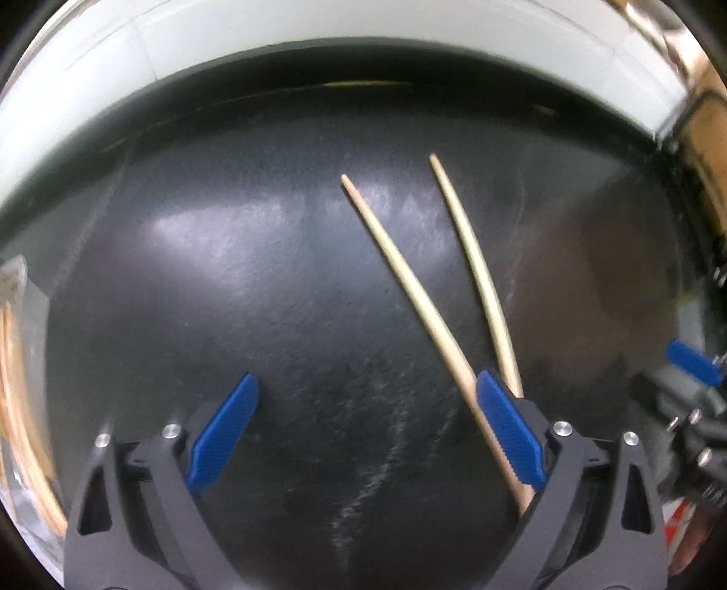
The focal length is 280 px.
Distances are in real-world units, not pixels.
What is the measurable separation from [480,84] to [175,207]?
0.268m

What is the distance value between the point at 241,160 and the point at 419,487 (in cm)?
21.0

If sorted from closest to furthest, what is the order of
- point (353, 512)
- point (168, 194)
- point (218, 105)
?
point (353, 512)
point (168, 194)
point (218, 105)

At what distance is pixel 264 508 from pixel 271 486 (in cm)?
1.4

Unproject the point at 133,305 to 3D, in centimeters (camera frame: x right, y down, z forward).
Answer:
(-13.4, 0.6, 12.1)

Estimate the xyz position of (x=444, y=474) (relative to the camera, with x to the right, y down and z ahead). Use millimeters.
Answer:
(38, 85, 107)

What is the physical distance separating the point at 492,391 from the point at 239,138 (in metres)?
0.211

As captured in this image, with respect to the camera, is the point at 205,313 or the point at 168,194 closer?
the point at 205,313

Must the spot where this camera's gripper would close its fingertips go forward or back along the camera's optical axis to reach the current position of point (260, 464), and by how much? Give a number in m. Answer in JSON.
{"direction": "back", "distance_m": 0.026}

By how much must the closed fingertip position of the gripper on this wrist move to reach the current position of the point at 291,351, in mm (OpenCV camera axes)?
(-33, -9, -9)

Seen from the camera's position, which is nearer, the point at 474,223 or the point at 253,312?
the point at 253,312

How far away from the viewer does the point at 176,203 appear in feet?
0.465

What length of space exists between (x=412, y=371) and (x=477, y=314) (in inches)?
1.72

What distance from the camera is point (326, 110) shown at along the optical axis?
0.558ft

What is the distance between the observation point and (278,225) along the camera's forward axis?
139 mm

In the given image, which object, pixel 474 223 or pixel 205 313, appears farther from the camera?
pixel 474 223

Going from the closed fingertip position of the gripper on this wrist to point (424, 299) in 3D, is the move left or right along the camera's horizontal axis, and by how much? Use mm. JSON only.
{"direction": "right", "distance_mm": 28}

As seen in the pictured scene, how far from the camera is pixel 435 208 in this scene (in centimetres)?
14.8

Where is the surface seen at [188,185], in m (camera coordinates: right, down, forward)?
(-0.115, -0.072, 0.146)

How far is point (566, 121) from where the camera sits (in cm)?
20.2

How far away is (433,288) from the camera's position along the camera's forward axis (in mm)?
134

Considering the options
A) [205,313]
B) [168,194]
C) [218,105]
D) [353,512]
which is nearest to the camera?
[353,512]

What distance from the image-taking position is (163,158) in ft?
0.505

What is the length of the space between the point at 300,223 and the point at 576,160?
0.251 metres

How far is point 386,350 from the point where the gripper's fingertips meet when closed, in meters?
0.016

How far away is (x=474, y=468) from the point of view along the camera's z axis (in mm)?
109

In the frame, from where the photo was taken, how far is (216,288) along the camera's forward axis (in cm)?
12.7
